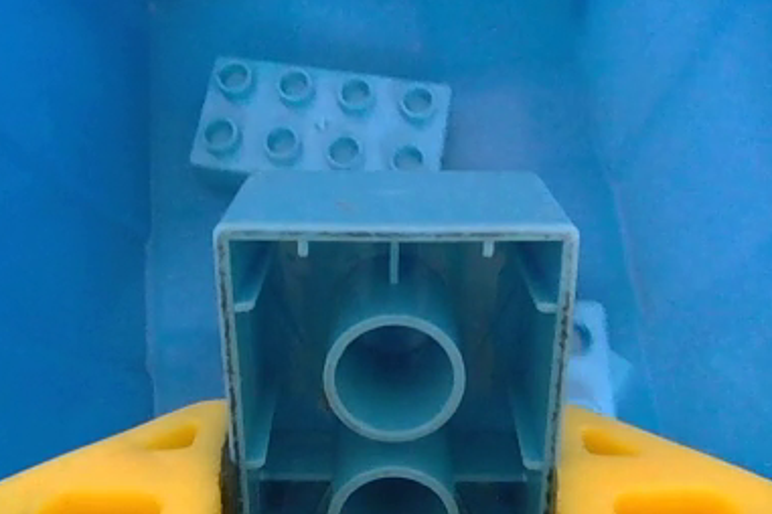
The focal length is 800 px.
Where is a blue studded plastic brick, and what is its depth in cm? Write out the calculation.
Pixel: (400, 304)
Opposite edges: (232, 405), (558, 405)
Apparent size = 558 - 232 = 326 px
Actual size: about 2.9 cm
Depth = focal length * actual size / apparent size = 800 * 2.9 / 326 = 7.1 cm
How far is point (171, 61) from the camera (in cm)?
23.3
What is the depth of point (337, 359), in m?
0.071
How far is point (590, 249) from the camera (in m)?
0.205
